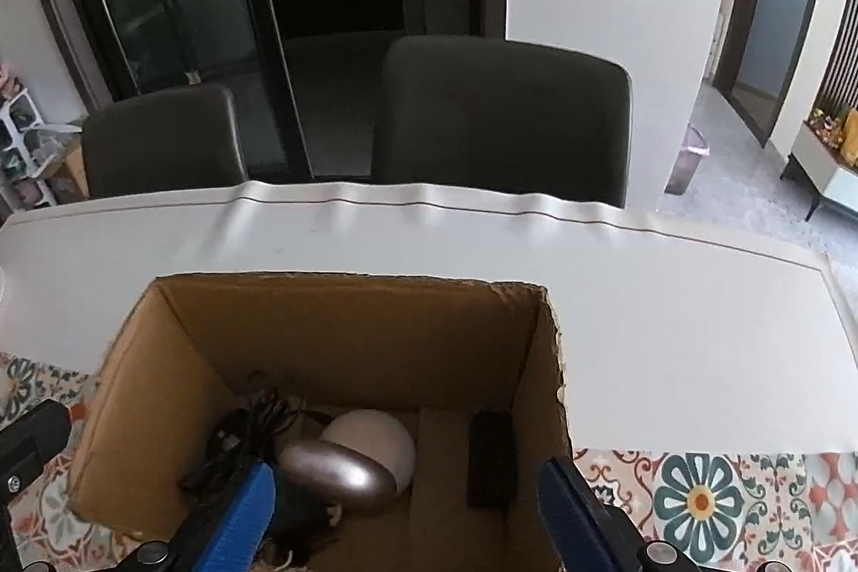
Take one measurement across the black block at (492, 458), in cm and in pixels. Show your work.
True size ≈ 7.2 cm
Endpoints: (491, 510), (494, 410)
Apparent size = √((494 − 491)² + (510 − 410)²) = 100 px
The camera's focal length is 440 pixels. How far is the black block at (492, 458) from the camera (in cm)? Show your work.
Distance = focal length × true size / apparent size = 440 × 7.2 / 100 = 31.7 cm
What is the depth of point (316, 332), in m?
0.264
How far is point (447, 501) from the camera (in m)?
0.300
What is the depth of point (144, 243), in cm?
50.1
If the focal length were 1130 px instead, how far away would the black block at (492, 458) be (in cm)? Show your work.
Distance = focal length × true size / apparent size = 1130 × 7.2 / 100 = 81.4 cm
